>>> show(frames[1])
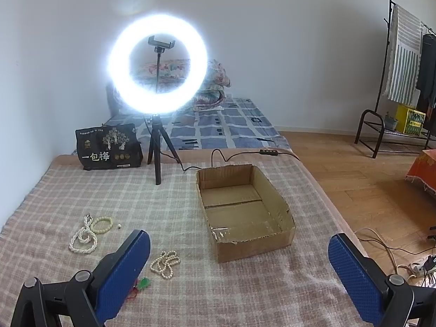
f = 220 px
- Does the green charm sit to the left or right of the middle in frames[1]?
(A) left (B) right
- A
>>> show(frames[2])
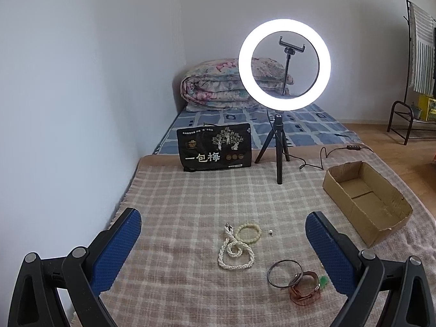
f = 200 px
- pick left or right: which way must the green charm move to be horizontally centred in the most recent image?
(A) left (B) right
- A
